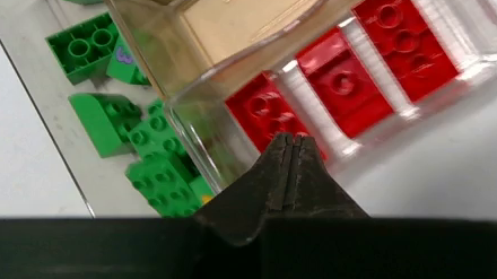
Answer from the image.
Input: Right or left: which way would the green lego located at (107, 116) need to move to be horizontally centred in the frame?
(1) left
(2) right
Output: (2) right
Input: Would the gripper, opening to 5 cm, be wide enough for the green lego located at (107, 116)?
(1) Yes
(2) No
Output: (1) Yes
